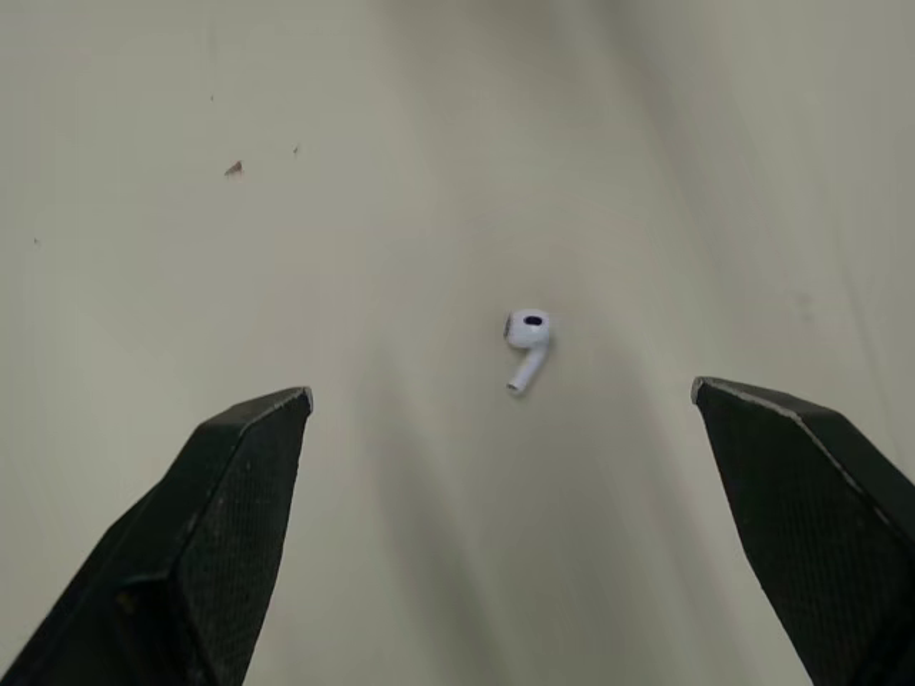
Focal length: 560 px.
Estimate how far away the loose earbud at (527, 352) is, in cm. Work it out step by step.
True span ~ 2.6 cm
Opposite edges: (527, 309), (527, 388)
Apparent span = 388 - 309 = 79 px
Distance = focal length * true span / apparent span = 560 * 2.6 / 79 = 18.4 cm
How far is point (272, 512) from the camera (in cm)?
8.1
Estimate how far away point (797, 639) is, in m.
0.07
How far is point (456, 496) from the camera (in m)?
0.18
